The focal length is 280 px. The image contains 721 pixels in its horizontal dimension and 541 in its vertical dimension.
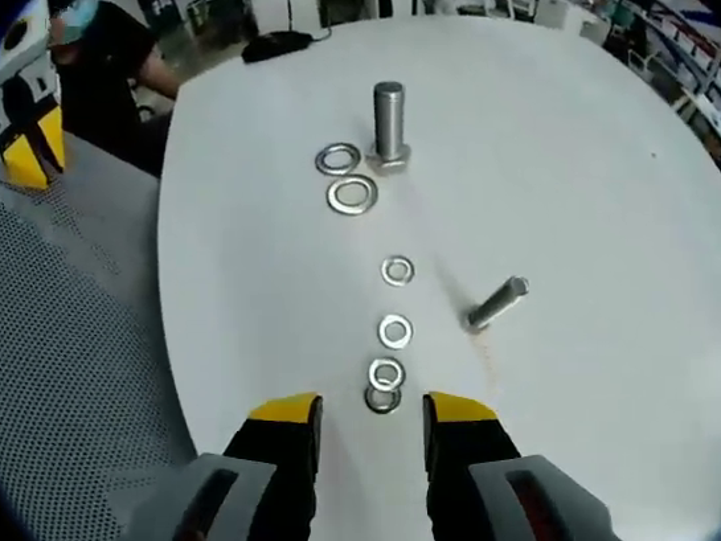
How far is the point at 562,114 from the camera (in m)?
0.232

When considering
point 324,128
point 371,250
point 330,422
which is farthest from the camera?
point 324,128

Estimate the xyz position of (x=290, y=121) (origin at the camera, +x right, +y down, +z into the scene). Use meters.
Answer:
(-0.068, -0.145, 0.239)

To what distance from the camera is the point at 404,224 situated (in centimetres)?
18.0

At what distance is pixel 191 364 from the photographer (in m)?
0.152

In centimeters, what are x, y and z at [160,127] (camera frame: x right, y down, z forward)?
(-63.9, -45.8, 63.9)

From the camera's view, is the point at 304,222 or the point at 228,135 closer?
the point at 304,222

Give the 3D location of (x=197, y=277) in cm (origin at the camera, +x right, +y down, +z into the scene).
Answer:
(-11.7, 0.5, 17.7)

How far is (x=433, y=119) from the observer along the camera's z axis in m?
0.224

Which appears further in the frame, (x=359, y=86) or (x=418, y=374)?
(x=359, y=86)

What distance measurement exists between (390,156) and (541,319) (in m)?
0.150

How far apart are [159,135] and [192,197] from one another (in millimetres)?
717

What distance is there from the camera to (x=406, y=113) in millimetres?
231

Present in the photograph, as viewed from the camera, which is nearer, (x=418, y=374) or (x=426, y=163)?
(x=418, y=374)

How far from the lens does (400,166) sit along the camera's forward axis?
0.193 meters

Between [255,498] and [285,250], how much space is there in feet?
0.501

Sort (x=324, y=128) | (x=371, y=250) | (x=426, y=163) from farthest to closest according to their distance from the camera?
(x=324, y=128) > (x=426, y=163) > (x=371, y=250)

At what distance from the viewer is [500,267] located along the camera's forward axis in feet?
0.535

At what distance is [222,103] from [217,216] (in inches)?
7.65

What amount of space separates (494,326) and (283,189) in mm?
174

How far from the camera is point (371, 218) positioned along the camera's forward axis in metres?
0.184

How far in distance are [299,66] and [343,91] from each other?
0.112 metres

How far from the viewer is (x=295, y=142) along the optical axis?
22.4 cm
